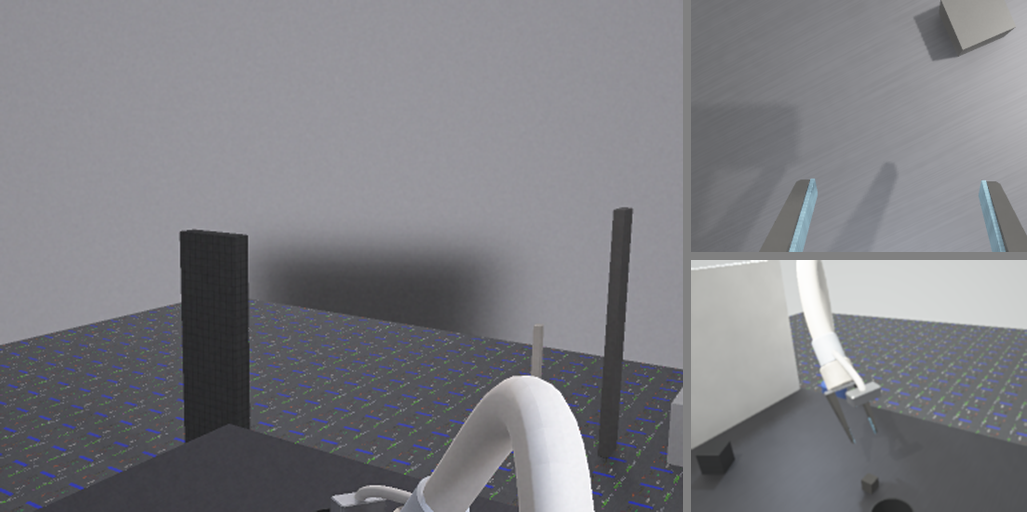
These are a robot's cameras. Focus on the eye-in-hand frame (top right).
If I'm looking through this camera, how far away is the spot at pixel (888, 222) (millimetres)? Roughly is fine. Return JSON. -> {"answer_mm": 188}
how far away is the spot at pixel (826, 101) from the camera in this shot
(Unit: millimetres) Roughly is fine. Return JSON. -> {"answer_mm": 190}
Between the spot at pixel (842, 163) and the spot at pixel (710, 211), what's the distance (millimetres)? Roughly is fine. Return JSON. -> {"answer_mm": 82}
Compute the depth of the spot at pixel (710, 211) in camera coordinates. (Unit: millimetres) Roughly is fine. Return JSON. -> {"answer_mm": 209}
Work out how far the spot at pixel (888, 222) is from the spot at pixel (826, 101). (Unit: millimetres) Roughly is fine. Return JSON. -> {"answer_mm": 75}
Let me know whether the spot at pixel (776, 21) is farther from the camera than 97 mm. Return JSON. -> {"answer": true}
